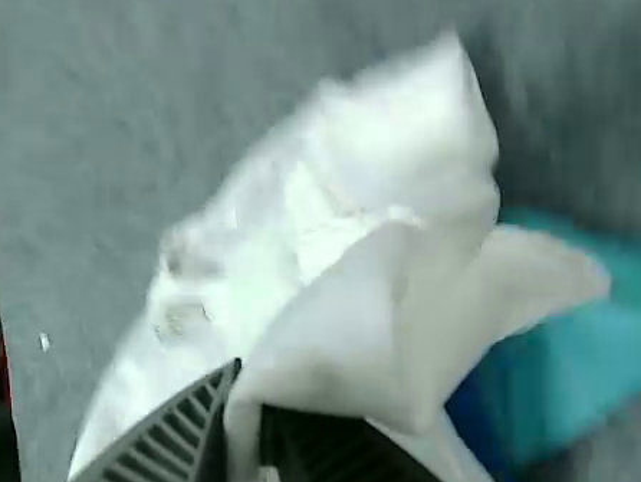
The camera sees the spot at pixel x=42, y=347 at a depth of 427 millimeters.
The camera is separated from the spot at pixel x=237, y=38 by 346 millimeters.
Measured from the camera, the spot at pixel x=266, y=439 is 119 millimeters away.
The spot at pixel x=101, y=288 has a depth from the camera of 398 millimeters.
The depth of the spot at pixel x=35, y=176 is 441 millimeters.
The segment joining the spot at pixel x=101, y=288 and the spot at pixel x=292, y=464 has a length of 323 millimeters.
